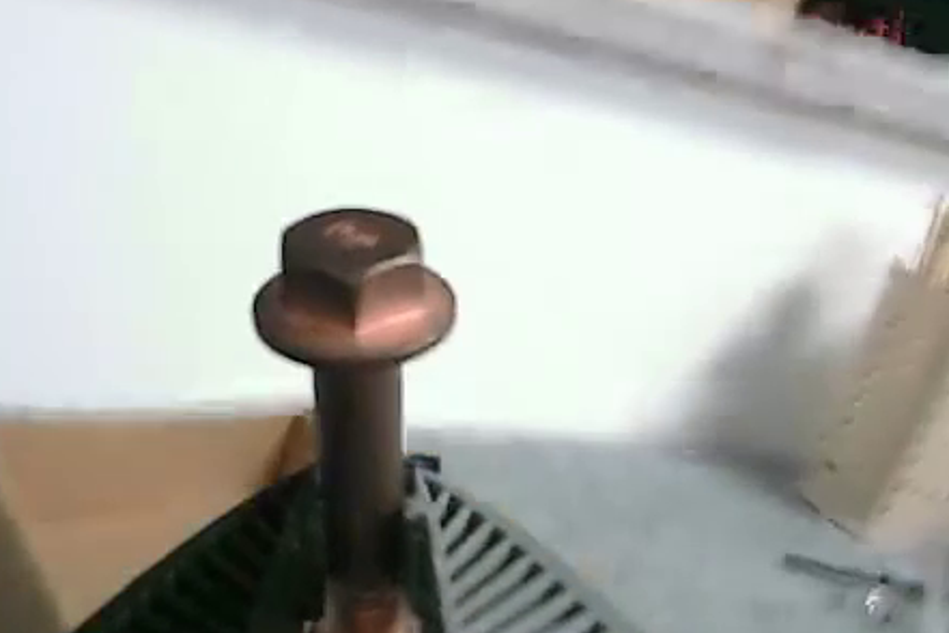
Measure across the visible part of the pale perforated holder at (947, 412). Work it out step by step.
Physical size ~ 14.4 cm
Edges: (924, 541), (942, 290)
Size in pixels = sqrt((942 - 924)**2 + (541 - 290)**2) = 252 px
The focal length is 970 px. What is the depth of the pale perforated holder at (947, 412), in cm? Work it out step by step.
Distance = focal length * physical size / size in pixels = 970 * 14.4 / 252 = 55.4 cm
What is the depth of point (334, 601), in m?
0.13
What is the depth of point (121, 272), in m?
0.46
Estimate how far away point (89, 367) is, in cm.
47.5
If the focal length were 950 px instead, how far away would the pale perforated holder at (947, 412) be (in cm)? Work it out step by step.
Distance = focal length * physical size / size in pixels = 950 * 14.4 / 252 = 54.3 cm
